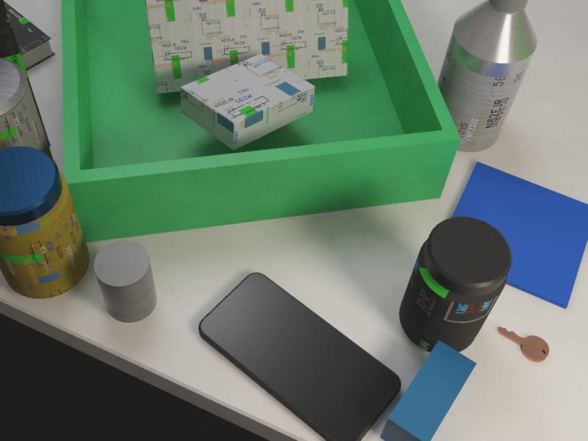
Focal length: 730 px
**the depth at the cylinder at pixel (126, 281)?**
It's roughly 19.7 inches from the lens.

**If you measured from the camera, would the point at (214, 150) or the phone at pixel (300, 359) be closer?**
The phone at pixel (300, 359), I think.

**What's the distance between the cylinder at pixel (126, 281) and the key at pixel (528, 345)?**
Just about 11.7 inches.

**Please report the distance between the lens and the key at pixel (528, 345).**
The depth is 21.4 inches.

